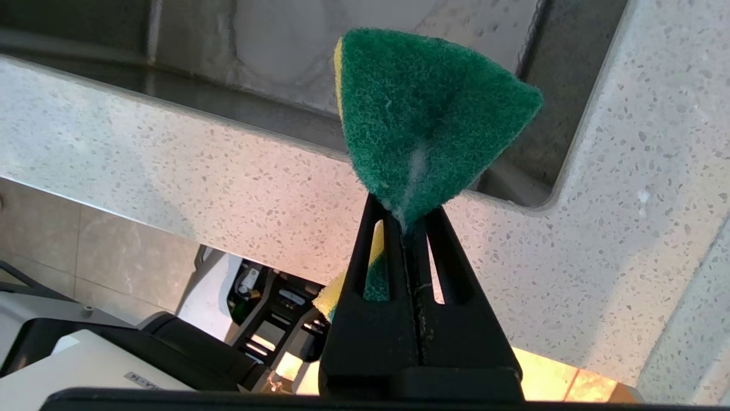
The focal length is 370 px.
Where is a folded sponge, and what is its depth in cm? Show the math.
Position in the image: (428, 114)
Edges: (358, 28), (481, 174)
Apparent size = sqrt((481 - 358)^2 + (174 - 28)^2) = 191 px
Physical size: about 5.1 cm
Depth = focal length * physical size / apparent size = 370 * 5.1 / 191 = 9.9 cm
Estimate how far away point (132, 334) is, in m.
0.395
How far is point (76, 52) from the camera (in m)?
0.394
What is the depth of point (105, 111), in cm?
29.0
